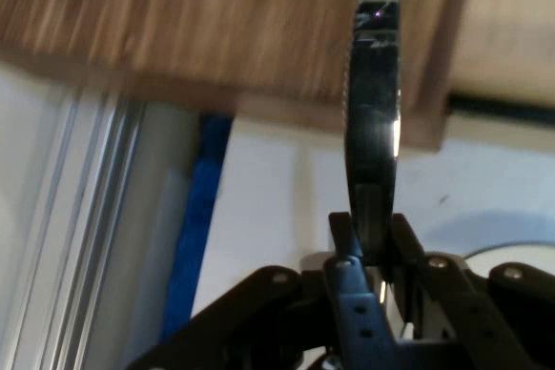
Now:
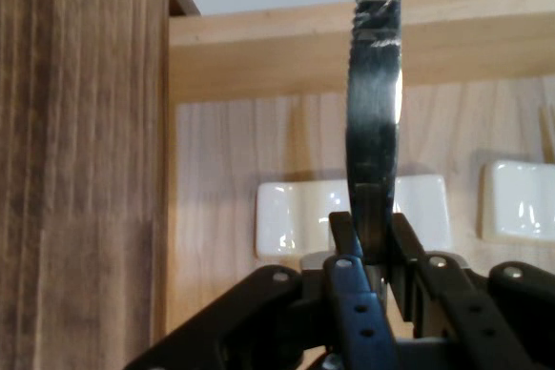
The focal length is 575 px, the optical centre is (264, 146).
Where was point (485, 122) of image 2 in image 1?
out of view
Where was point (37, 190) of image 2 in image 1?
out of view
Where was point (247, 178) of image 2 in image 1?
out of view
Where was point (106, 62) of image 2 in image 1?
out of view
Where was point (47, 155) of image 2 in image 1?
out of view
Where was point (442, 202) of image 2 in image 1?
out of view
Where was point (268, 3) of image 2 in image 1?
out of view
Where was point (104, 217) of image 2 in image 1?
out of view
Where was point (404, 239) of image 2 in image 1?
on the gripper
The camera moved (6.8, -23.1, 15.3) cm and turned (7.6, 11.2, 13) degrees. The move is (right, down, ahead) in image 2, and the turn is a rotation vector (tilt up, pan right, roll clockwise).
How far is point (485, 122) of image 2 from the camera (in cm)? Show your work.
Match in image 1: out of view, so can't triangulate
Depth ≈ 33.3 cm
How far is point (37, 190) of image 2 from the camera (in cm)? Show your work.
Match in image 1: out of view, so can't triangulate
Depth ≈ 24.7 cm
